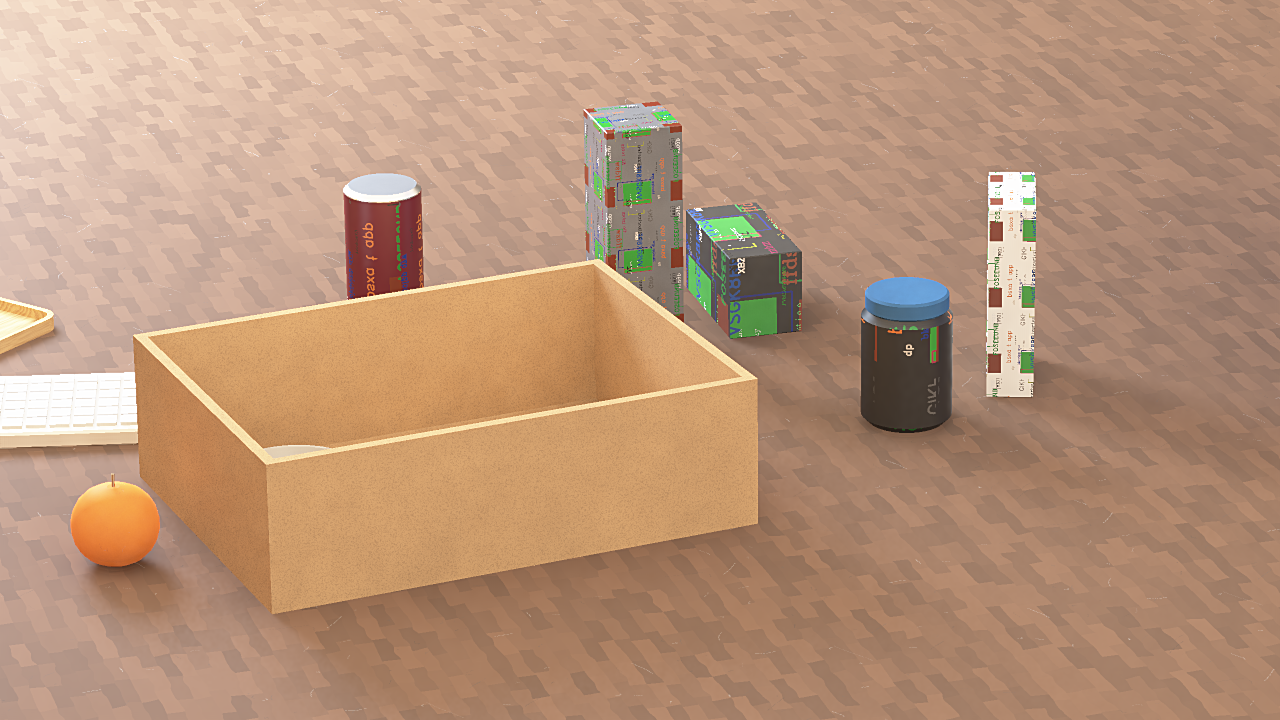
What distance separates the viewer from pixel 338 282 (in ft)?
14.718

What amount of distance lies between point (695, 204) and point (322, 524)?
94.3cm

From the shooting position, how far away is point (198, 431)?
3912mm

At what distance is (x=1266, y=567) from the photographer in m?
3.878

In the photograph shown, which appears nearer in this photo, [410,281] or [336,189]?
[410,281]

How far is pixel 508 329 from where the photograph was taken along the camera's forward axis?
4.158m

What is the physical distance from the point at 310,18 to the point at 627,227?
1037 millimetres

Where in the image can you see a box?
(636, 197)

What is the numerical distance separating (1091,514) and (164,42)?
1.496 metres

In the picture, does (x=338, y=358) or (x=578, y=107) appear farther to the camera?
(x=578, y=107)

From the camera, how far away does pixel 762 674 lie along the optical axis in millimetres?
3706

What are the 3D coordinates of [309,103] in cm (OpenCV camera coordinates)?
(-31.9, -24.8, 495.7)

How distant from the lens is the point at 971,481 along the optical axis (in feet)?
13.266

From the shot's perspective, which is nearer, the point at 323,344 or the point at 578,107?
the point at 323,344

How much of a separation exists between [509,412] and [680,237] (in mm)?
223

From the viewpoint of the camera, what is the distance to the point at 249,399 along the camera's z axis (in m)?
4.081

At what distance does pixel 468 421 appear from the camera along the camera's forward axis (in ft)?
13.671

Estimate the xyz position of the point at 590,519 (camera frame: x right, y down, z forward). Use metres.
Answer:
(-0.038, 0.121, 3.905)
